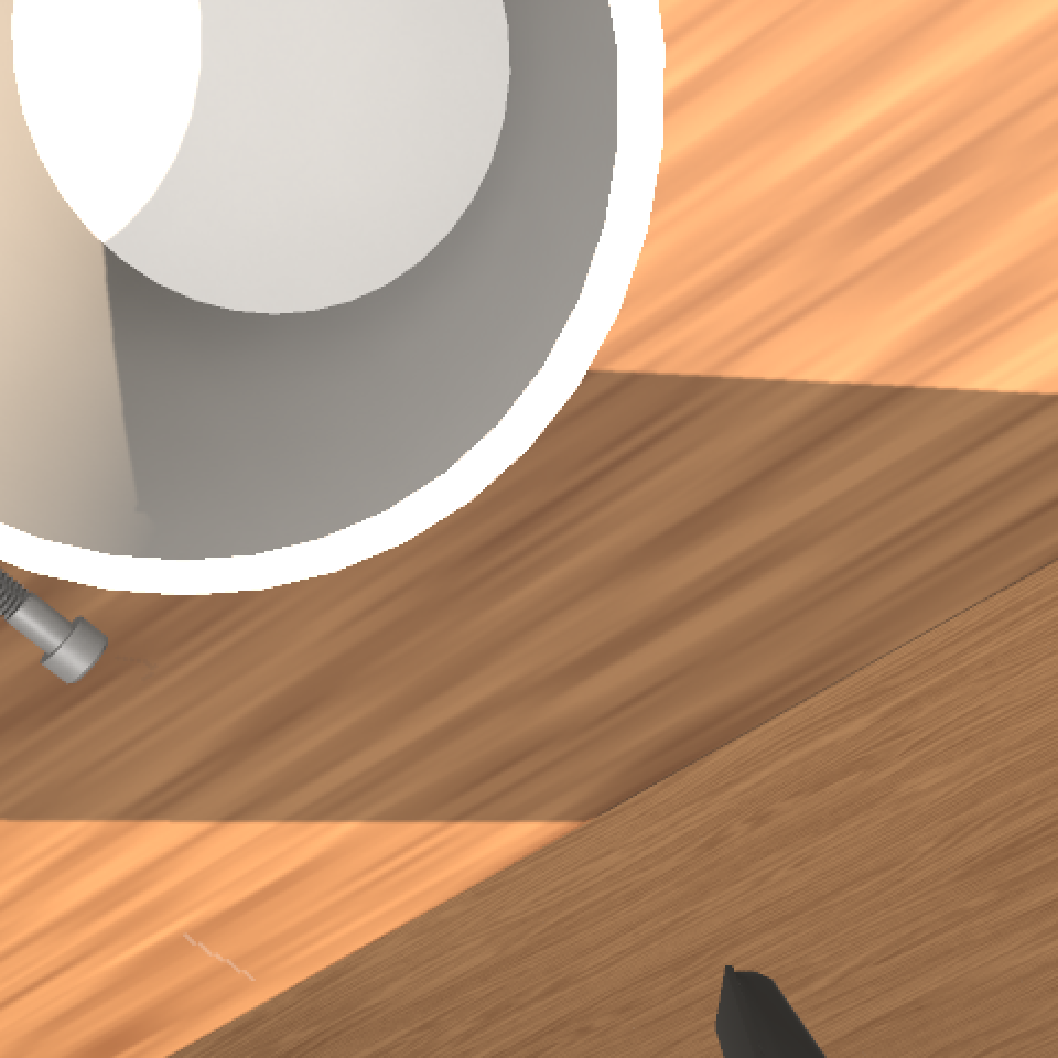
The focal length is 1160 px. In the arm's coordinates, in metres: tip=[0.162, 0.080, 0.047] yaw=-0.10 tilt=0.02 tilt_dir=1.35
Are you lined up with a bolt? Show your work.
Bolt: at (34, 618)
Where the gripper would land: (293, 530)
Error right in the image: about -0.039 m
Error up in the image: about -0.012 m
Image right, in the arm's axes = (cos(yaw), sin(yaw)) = (cos(-0.10), sin(-0.10)) = (0.995, -0.100)
Image up, in the arm's axes = (-sin(yaw), cos(yaw)) = (0.100, 0.995)
Move = error right * image right + error up * image up = -0.039 * (0.995, -0.100) + (-0.012) * (0.100, 0.995) = (-0.040, -0.008) m
New position = tip + move = (0.162, 0.080) + (-0.040, -0.008) = (0.122, 0.072) m
Length of the move = sqrt((-0.040)^2 + (-0.008)^2) = 0.041 m
Lined up (within 0.02 m)? 0.041 >= 0.02, so no
